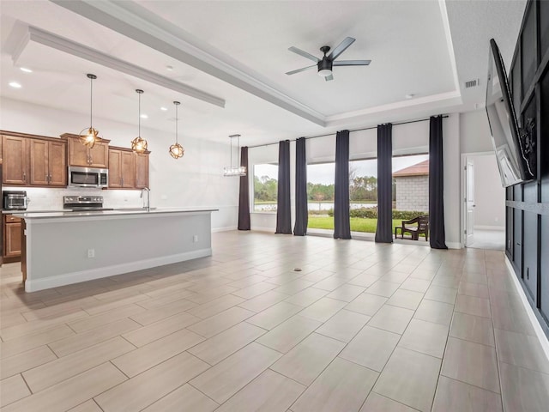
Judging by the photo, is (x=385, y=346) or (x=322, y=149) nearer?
(x=385, y=346)

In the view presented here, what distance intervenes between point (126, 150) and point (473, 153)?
8409 millimetres

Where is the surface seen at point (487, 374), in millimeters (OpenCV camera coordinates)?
(1457, 1152, 1890)

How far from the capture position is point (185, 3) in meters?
3.17

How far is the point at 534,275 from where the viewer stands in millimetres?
2699

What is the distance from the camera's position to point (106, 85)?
15.6ft

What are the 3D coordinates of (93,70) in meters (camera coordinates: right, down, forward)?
(-2.73, -2.03, 4.16)

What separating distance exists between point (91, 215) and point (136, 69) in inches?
91.1

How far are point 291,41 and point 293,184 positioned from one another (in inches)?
223

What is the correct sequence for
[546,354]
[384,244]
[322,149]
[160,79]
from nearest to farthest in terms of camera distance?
[546,354] < [160,79] < [384,244] < [322,149]

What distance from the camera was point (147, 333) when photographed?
8.14 ft

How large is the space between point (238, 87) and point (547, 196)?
442 cm

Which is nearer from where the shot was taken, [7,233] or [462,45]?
[462,45]

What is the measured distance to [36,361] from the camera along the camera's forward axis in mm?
2047

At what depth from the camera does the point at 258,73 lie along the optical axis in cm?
496

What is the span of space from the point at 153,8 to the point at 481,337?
4792 millimetres

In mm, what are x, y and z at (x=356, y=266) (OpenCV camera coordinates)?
(1436, 1060, 4848)

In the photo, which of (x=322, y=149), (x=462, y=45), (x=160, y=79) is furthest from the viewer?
(x=322, y=149)

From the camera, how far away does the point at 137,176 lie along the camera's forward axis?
739cm

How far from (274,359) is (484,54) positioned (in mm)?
4767

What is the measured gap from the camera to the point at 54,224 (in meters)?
3.77

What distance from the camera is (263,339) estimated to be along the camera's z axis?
7.75 ft

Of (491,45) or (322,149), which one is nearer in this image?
(491,45)
